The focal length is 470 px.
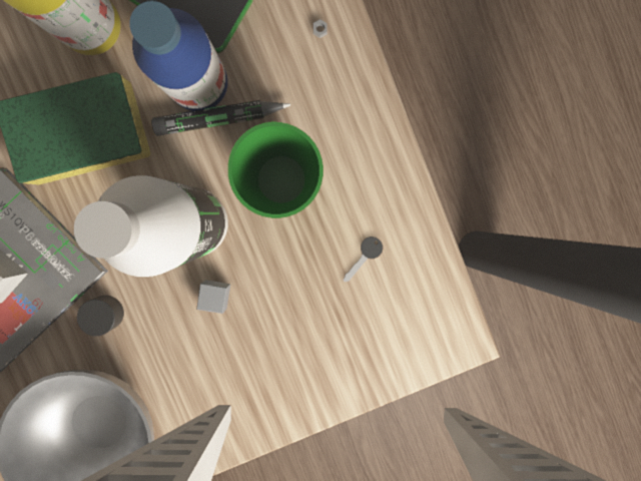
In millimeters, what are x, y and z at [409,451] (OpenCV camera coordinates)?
(215, 511, 1137)

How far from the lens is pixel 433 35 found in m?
1.081

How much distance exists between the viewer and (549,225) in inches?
44.01

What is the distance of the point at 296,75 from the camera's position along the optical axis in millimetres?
445

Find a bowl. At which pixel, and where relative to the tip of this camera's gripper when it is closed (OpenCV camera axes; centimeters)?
(71, 427), offset (-24.6, 11.9, 28.6)

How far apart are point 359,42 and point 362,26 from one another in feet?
0.050

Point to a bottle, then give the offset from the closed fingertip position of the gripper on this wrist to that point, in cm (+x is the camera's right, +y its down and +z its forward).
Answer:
(150, 225), offset (-10.6, -7.0, 10.9)

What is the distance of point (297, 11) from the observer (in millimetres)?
442

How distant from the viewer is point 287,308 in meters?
0.458

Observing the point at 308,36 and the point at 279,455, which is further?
the point at 279,455

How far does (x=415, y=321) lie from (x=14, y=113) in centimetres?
41.0

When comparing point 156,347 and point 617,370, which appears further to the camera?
point 617,370

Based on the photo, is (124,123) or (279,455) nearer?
(124,123)

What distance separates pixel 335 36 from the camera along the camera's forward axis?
0.444 metres

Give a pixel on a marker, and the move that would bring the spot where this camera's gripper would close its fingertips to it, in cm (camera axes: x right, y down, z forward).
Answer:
(214, 116), offset (-10.2, -17.4, 26.2)

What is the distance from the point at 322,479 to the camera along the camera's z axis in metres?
1.133

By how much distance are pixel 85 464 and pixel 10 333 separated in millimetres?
144

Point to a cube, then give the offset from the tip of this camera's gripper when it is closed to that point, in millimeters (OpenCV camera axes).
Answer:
[213, 297], offset (-104, -9, 264)

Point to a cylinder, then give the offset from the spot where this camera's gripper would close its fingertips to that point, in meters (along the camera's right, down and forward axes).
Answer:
[100, 315], offset (-0.207, 0.007, 0.262)

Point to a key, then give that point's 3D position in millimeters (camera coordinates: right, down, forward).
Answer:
(367, 253), at (45, 12, 454)

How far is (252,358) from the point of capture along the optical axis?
0.459 m

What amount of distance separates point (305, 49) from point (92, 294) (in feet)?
1.015

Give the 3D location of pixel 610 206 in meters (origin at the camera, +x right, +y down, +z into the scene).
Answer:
(0.693, -0.080, 1.121)
